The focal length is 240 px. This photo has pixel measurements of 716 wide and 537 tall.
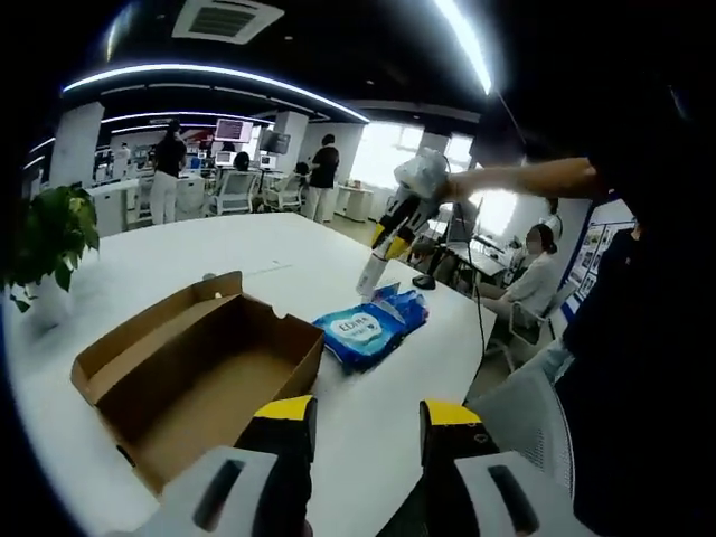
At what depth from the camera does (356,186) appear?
452.4 centimetres

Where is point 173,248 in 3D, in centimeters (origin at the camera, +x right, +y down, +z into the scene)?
(-61.7, -13.5, 54.8)

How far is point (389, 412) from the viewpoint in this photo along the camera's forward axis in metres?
0.32

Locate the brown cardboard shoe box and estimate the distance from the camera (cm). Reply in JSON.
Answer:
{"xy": [200, 369], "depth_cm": 26.8}

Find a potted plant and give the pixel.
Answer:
(50, 241)

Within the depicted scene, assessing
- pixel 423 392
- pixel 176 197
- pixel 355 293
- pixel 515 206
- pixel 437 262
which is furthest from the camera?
pixel 515 206

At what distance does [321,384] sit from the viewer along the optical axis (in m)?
0.34

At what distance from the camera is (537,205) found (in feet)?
10.40

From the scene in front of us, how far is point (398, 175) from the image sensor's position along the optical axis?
13.54 inches

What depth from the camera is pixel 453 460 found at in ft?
0.19

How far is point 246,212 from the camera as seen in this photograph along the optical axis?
2465 millimetres

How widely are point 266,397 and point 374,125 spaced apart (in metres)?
5.55

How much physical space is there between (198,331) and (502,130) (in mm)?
1180

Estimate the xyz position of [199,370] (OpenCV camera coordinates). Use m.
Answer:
(-0.248, 0.116, 0.266)

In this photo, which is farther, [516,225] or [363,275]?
[516,225]

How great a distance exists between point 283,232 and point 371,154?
453.5 cm

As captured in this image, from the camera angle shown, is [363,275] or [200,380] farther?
[363,275]

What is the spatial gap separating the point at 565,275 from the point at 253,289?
15.221ft

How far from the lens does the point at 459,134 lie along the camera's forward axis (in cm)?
352.5
